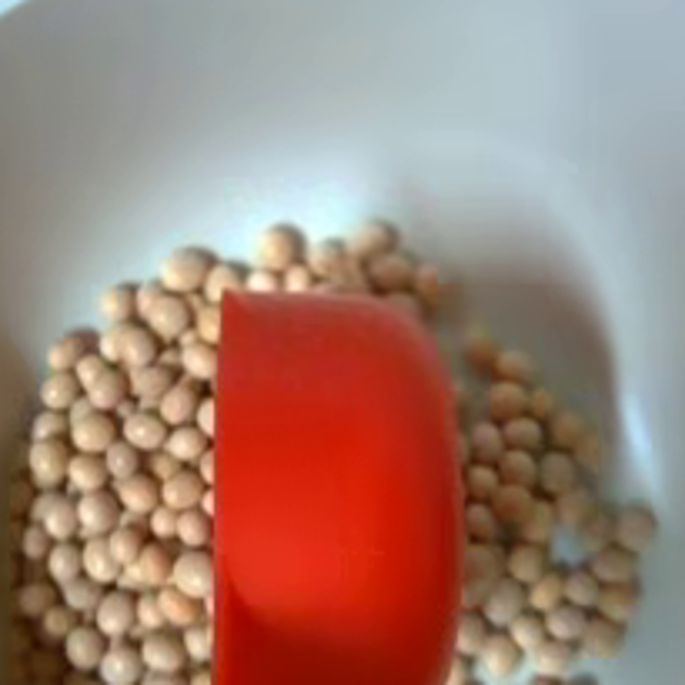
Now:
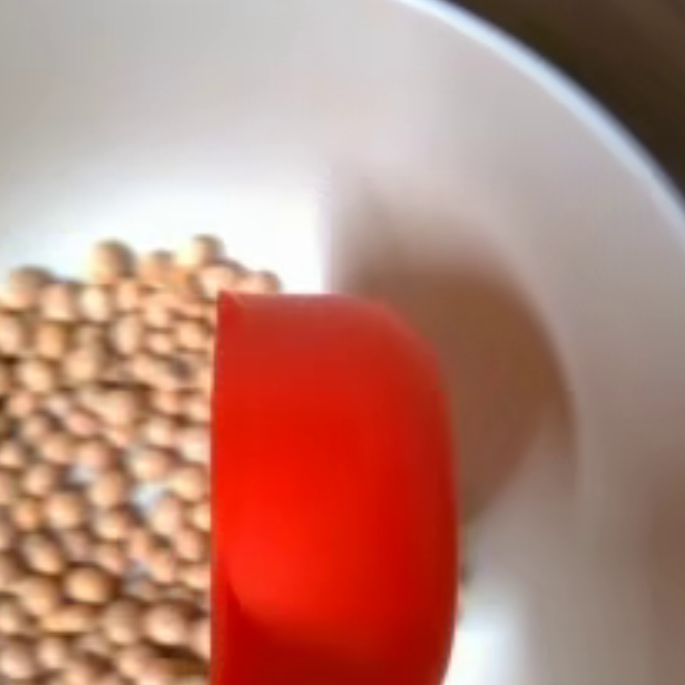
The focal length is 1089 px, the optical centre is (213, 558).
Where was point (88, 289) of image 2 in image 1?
[254, 273]
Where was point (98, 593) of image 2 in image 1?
hidden
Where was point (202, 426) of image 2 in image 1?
hidden
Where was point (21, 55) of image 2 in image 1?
[224, 19]
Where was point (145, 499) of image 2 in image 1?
hidden
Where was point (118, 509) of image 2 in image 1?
hidden
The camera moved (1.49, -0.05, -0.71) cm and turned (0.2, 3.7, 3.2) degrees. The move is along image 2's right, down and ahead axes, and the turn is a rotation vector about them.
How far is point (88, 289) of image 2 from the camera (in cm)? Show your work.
In image 1: (254, 273)
Lens distortion: small
Corrected for the turn = (254, 273) rotated by (-0.2, -3.7, -3.2) degrees = (168, 277)
Parallax in x = 168 − 88 = 80 px
Pixels from centre = 168 − 213 = -45 px
Depth = (focal length × move right − pixels from centre × move ahead) ÷ parallax = (1089 × 1.49 − (-45) × (-0.71)) ÷ 80 = (1622.61 − 31.95) ÷ 80 = 1590.66 ÷ 80 = 19.9 cm
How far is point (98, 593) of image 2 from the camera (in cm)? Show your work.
In image 1: hidden, so can't triangulate
Estimated depth ≈ 19.5 cm
